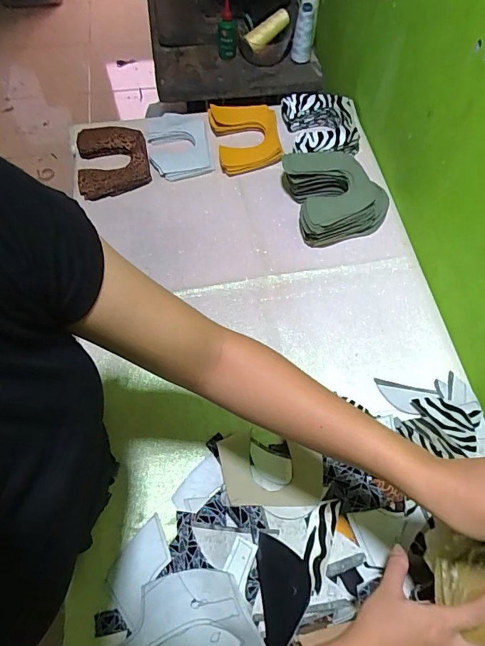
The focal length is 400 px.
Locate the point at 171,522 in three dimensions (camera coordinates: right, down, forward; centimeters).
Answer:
(-9.4, 26.4, 53.4)

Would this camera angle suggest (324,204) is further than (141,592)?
Yes

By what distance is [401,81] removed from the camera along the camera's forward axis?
2.430 ft

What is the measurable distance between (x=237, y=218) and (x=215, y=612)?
0.61m

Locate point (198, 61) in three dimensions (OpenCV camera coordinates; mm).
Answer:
(-107, -638, 986)

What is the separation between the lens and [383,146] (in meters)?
0.84

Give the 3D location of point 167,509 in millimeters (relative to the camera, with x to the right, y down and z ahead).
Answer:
(-100, 251, 542)

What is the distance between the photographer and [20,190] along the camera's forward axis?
0.789 ft

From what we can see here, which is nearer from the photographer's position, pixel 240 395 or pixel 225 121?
pixel 240 395

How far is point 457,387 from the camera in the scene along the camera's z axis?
2.009 ft

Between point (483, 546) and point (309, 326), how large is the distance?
1.232 feet

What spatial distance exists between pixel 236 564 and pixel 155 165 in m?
0.70

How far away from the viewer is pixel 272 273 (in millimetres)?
709

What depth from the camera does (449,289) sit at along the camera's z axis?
66.6 centimetres

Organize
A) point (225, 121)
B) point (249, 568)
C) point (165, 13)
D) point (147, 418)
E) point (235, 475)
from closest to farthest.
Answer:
point (249, 568), point (235, 475), point (147, 418), point (225, 121), point (165, 13)

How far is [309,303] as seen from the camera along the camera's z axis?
68.5 cm

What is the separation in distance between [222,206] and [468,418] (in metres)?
0.55

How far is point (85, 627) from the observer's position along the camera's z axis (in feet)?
1.58

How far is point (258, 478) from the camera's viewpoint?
1.753 ft

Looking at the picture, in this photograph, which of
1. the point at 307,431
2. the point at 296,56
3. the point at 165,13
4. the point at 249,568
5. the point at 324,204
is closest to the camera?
the point at 307,431

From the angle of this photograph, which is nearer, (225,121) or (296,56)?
(225,121)

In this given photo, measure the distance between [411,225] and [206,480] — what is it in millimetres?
567

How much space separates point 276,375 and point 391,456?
0.11 metres
